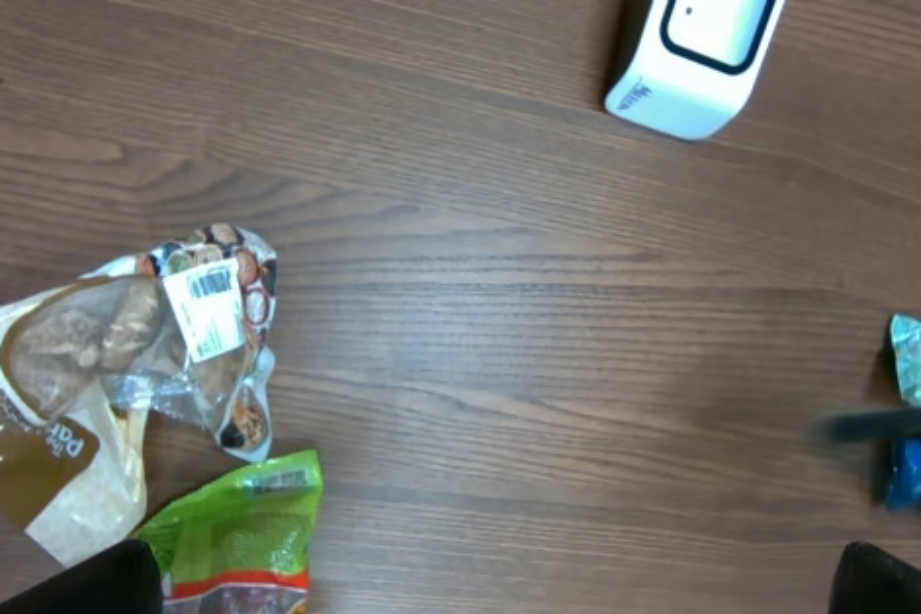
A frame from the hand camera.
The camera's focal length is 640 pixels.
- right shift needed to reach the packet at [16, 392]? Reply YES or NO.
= NO
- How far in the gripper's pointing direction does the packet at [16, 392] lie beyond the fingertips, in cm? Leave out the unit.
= 22.0
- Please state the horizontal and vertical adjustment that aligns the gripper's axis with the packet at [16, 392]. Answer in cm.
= 24.9 left and 9.2 down
